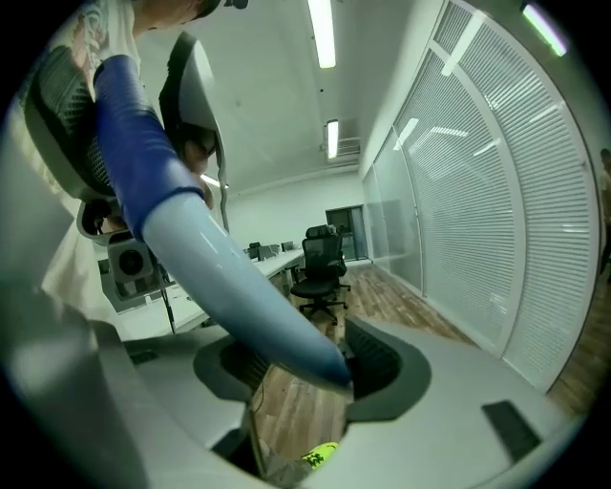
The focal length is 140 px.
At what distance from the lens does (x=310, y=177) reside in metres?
4.27

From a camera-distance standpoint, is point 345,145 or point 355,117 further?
point 345,145

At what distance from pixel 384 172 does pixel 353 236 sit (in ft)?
8.46

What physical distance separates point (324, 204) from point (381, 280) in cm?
281.3

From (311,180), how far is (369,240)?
2.65m

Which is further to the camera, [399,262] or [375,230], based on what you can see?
[375,230]

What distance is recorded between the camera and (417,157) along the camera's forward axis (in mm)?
1288

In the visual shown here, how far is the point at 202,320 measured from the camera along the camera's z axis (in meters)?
0.60

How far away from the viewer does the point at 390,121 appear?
1524 mm

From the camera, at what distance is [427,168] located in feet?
3.90

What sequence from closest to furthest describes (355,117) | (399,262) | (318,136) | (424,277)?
1. (424,277)
2. (399,262)
3. (355,117)
4. (318,136)

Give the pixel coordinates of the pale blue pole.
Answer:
(220, 258)

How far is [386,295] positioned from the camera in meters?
2.02

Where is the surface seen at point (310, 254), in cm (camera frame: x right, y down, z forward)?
(3.4, 13.6, 207.1)

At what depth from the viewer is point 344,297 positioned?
2.30 m

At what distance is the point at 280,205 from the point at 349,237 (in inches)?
99.39

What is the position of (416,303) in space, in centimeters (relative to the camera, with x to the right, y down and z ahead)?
(144.5, 77.5, 157.7)

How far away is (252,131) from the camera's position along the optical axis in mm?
2642
